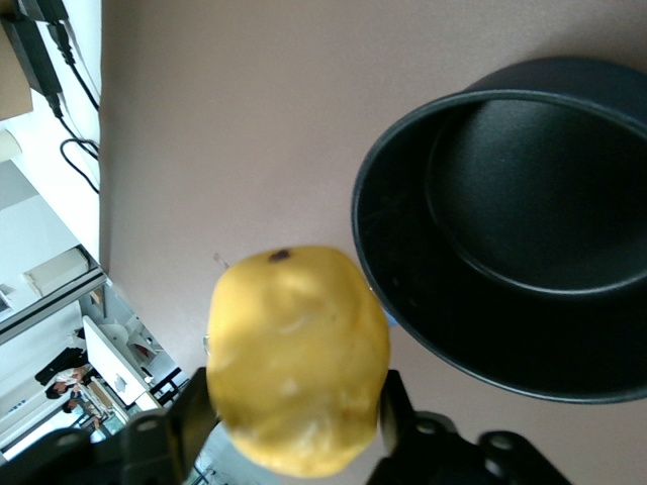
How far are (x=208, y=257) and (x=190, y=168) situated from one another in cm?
15.9

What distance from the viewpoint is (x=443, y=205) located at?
0.951 feet

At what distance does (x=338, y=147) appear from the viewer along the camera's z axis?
329 mm

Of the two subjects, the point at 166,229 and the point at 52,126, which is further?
the point at 52,126

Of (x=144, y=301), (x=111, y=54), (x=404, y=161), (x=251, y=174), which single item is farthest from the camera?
(x=144, y=301)

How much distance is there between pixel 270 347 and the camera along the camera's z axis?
13.7 centimetres

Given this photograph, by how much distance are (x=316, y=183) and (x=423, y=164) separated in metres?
0.121

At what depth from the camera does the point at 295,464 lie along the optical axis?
5.32 inches

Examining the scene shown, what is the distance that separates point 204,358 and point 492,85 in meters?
0.909

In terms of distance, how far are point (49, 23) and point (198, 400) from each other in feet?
1.919

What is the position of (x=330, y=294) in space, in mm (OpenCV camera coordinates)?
(1, 18, 143)

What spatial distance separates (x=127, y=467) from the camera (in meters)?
0.092

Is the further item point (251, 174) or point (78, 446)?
point (251, 174)

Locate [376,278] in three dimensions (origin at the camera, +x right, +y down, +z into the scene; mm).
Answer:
(35, 24, 273)

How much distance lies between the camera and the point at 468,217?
28.2 cm

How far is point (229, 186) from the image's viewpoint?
464 mm

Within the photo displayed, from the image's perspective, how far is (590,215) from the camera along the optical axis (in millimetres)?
230

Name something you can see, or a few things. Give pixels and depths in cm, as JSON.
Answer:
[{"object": "potato", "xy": [299, 357], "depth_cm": 13.6}, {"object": "pot", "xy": [526, 232], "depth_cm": 26.0}]
